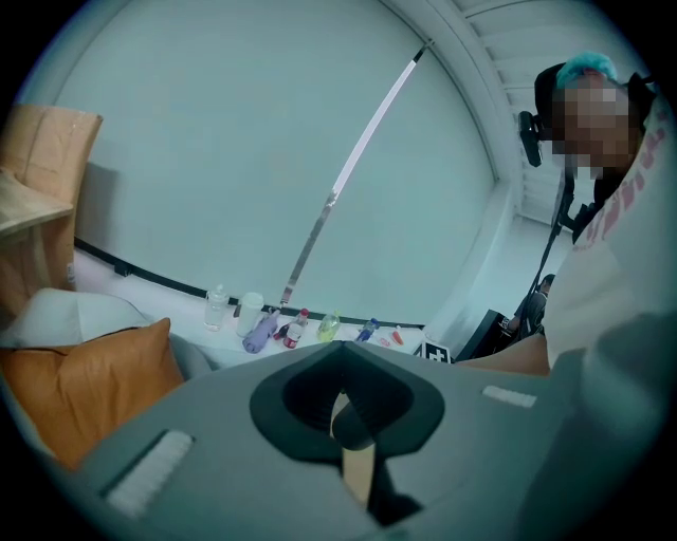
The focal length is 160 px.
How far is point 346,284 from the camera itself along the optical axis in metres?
0.910

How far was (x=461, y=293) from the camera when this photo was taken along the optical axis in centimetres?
155.5

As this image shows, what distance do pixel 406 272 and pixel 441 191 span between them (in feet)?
2.156

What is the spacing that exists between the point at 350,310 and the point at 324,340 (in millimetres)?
271

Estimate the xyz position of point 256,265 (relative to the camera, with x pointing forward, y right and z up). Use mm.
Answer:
(650, -370, 1)

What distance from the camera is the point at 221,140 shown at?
40.8 centimetres

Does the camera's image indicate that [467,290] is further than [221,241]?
Yes

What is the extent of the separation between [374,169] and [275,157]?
1.546ft

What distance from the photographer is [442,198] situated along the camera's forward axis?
1024 millimetres

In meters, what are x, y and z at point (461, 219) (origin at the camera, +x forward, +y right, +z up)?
(1.249, 1.126, 0.437)

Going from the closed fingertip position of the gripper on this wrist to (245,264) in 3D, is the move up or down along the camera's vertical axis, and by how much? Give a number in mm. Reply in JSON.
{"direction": "up", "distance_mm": 59}

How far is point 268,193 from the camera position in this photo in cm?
56.7

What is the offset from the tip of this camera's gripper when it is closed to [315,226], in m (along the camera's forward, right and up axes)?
(0.597, -0.122, 0.233)

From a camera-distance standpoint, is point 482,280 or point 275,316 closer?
point 275,316

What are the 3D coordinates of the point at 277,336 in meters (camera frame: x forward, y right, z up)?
(0.674, -0.293, -0.328)

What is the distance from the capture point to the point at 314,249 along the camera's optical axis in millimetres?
744

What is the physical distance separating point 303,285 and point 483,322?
2.289 m

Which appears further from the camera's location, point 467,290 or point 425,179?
point 467,290

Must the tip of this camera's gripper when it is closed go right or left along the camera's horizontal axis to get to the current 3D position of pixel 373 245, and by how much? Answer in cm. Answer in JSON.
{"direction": "right", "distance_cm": 18.0}

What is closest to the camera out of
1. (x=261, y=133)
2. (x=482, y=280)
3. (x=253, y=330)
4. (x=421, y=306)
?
(x=261, y=133)

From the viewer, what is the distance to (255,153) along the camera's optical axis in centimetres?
48.6

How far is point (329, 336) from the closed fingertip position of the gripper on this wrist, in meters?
0.780

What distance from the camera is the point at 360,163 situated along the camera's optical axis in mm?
676

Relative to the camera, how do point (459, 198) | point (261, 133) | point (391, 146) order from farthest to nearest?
1. point (459, 198)
2. point (391, 146)
3. point (261, 133)

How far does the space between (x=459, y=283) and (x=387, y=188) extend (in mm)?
1519

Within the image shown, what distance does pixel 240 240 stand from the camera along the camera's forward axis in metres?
0.583

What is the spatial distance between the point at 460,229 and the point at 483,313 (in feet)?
5.673
